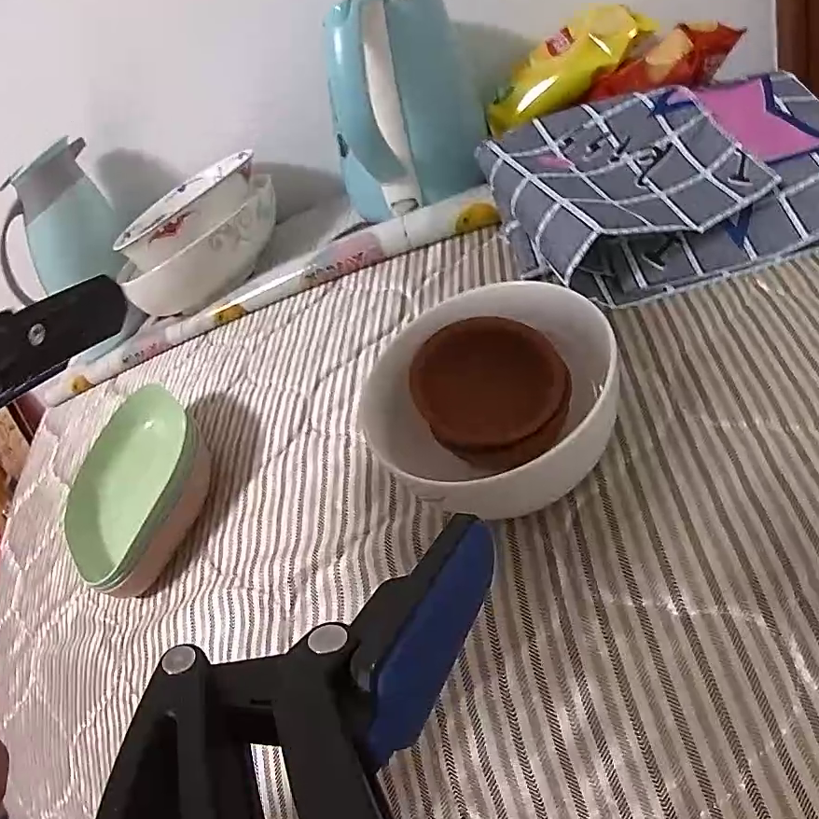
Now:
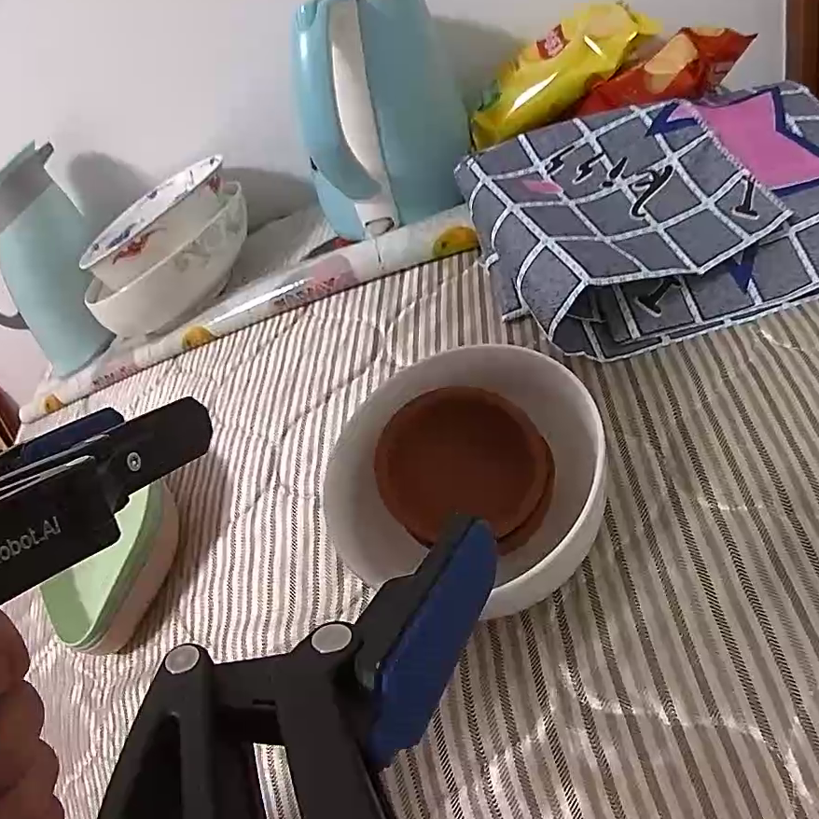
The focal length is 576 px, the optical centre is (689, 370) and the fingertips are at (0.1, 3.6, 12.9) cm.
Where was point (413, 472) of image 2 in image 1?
[442, 389]
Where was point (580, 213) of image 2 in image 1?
[591, 182]
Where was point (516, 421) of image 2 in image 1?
[535, 344]
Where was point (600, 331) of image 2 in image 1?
[610, 283]
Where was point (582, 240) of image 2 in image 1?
[593, 202]
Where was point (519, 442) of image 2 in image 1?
[538, 363]
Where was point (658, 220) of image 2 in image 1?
[660, 188]
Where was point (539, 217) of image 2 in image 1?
[554, 184]
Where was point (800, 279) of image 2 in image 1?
[791, 236]
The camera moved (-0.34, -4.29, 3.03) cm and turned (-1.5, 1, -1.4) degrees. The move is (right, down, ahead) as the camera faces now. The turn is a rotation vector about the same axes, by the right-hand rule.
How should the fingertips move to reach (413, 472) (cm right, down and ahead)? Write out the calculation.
In image 1: (442, 389)
Lens distortion: too large to triangulate
Depth by eye ~ 21.4 cm
Right of the camera ~ -11.3 cm
Down from the camera ~ 4.2 cm
Offset = (right, down, depth) - fingertips = (-11.3, 4.2, 21.4) - (0.1, 3.6, 12.9) = (-11.4, 0.6, 8.5) cm
Is that point where the fingertips would close? no
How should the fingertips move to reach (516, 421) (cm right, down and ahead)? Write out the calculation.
In image 1: (535, 344)
Lens distortion: small
Without the rotation = (535, 344) rotated by (1.5, -1, 1.4) degrees = (525, 325)
Disparity in y = 325 - 421 = -96 px
Pixels from centre = 325 - 370 = -45 px
Depth = (focal length * move down - pixels from centre * move ahead) / disparity = (576 * (-4.29) - (-45) * 3.03) / (-96) = (-2471.04 - (-136.35)) / (-96) = -2334.69 / (-96) = 24.3 cm
Right of the camera ~ -7.6 cm
Down from the camera ~ 2.2 cm
Offset = (right, down, depth) - fingertips = (-7.6, 2.2, 24.3) - (0.1, 3.6, 12.9) = (-7.7, -1.4, 11.4) cm
Is that point where the fingertips would close? no
